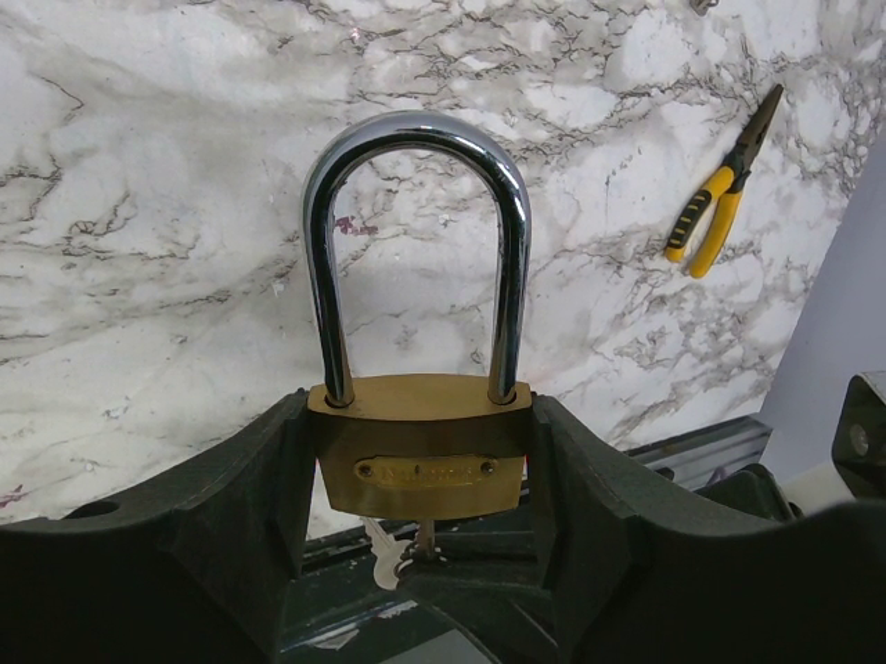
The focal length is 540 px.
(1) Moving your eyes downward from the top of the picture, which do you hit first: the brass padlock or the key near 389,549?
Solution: the brass padlock
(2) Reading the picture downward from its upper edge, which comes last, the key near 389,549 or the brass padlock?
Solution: the key
